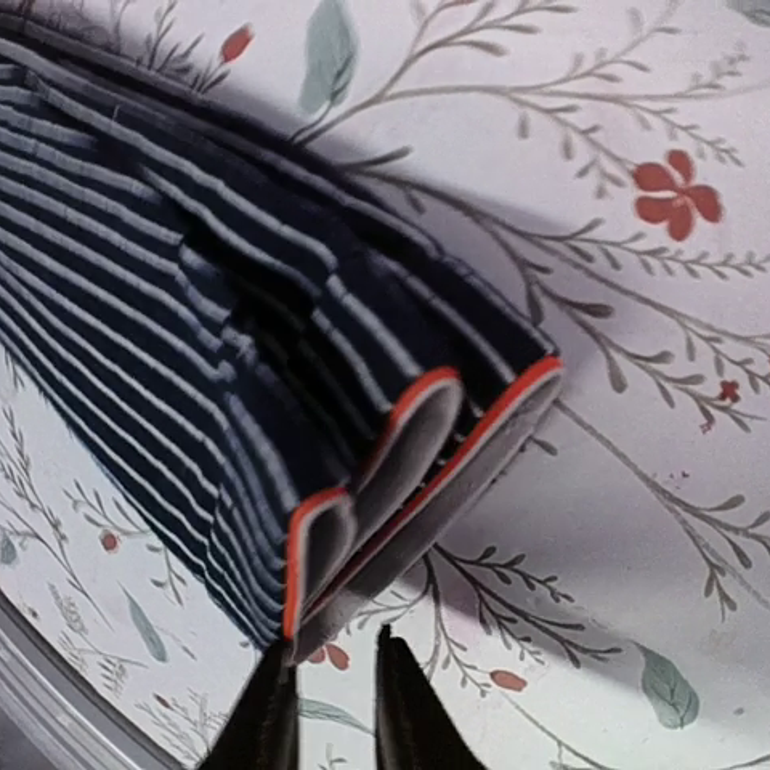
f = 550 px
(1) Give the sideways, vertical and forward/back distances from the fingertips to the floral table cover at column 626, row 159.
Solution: 4.5 centimeters to the right, 8.8 centimeters up and 1.7 centimeters forward, relative to the hand.
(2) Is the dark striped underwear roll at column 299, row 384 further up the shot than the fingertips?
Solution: Yes.
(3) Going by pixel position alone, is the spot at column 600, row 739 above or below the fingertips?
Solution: The spot at column 600, row 739 appears below the fingertips in the picture.
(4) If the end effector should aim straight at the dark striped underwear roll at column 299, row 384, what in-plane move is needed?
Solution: Move 0.6 centimeters to the left and 5.3 centimeters up to align with the dark striped underwear roll at column 299, row 384.
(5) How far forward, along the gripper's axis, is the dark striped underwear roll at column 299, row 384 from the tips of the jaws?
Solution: 0.9 centimeters in the pointing direction.
